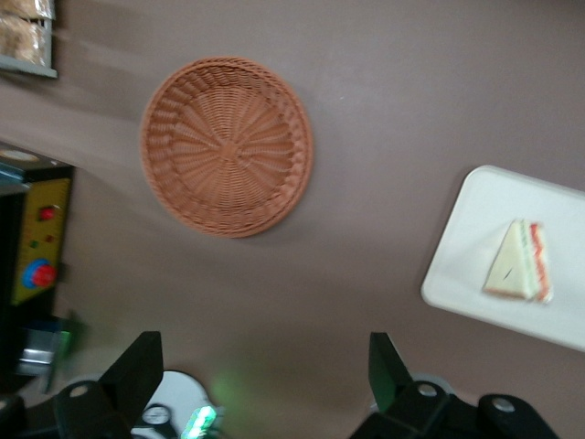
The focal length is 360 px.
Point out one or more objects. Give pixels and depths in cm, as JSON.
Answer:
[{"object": "basket", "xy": [227, 147], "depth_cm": 62.8}, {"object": "sandwich", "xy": [516, 265], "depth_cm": 59.1}, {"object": "tray", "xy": [466, 248], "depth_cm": 63.8}]

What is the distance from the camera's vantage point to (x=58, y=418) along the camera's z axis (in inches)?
3.70

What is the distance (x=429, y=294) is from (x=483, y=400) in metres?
0.604

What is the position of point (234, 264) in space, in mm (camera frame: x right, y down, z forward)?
(-118, 79, 689)

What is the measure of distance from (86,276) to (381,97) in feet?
2.204

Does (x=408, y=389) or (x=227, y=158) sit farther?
(x=227, y=158)

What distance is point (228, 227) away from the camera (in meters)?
0.627

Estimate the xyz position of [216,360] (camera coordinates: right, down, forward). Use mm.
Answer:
(-165, 286, 741)

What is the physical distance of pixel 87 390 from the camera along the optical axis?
10.5cm

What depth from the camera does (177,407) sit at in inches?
26.65

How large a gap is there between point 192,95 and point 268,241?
0.954 feet

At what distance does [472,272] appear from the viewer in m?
0.647

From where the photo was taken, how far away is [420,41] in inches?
22.49

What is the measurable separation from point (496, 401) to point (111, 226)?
73.0 cm

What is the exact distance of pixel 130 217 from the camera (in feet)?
2.255

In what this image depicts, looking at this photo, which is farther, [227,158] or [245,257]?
[245,257]

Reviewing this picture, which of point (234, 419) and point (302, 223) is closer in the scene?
point (302, 223)

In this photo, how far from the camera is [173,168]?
25.21 inches
